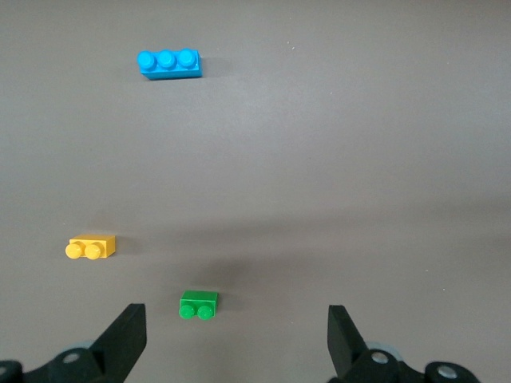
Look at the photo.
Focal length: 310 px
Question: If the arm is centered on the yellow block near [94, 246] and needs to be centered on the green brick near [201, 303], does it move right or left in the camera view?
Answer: Right.

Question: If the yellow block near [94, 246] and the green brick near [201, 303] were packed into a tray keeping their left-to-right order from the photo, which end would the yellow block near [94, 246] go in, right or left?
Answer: Left.

